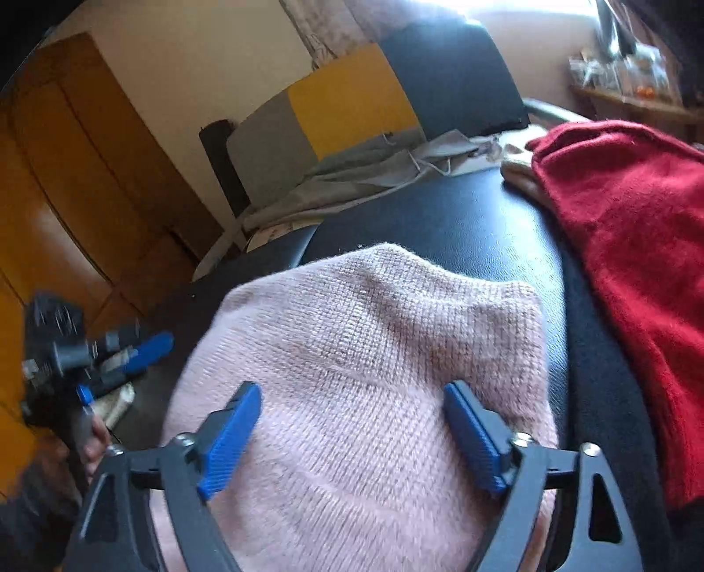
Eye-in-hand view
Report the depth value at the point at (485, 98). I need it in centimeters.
58.3
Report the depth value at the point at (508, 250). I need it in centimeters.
21.8
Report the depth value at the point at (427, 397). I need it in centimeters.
11.6
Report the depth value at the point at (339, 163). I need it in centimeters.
78.0
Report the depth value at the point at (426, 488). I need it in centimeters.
8.7
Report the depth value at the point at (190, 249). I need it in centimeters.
119.3
